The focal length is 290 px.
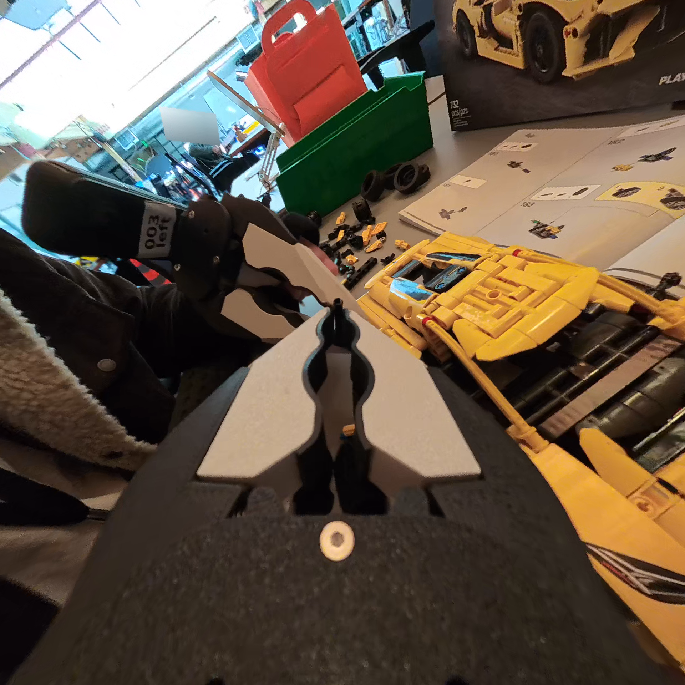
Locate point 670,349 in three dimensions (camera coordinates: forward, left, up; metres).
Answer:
(0.119, -0.136, -0.003)

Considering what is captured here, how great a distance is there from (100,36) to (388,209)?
648.2 cm

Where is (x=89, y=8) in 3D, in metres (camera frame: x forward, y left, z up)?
(3.751, 3.308, 4.365)

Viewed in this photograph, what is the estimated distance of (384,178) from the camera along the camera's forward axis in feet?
1.514

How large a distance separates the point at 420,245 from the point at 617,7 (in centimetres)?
29.3

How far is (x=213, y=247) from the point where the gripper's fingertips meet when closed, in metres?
0.114

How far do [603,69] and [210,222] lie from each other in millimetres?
422

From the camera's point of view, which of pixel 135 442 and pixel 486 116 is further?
pixel 486 116

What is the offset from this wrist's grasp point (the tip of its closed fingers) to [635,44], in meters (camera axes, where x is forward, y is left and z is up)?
(0.116, -0.274, 0.263)

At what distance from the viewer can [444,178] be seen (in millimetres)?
413

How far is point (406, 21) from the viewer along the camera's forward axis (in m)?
2.493

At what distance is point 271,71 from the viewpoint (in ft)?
2.662

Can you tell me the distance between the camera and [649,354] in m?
0.122

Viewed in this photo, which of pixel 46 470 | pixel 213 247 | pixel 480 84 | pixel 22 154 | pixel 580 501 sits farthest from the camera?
pixel 22 154

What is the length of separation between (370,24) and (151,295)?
4.676m

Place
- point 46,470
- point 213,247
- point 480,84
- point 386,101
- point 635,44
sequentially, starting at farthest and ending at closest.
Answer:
point 386,101, point 480,84, point 635,44, point 46,470, point 213,247

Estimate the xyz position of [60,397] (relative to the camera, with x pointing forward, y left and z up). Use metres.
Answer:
(0.228, 0.224, -0.044)

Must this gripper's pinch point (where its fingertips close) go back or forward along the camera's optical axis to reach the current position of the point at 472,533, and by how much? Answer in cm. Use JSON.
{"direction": "back", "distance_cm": 10.2}

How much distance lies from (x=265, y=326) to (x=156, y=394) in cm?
22.9

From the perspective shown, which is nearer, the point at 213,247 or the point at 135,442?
the point at 213,247

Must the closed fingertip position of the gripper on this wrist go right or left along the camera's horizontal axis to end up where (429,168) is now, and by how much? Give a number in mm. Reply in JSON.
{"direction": "right", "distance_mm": 132}

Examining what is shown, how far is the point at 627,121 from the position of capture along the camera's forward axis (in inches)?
11.53

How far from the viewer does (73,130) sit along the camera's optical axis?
15.363 feet

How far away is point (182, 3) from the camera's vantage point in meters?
4.137

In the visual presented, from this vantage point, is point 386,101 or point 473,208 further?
point 386,101

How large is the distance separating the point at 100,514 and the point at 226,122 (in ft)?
17.097

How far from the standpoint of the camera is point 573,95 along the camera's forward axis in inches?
12.98
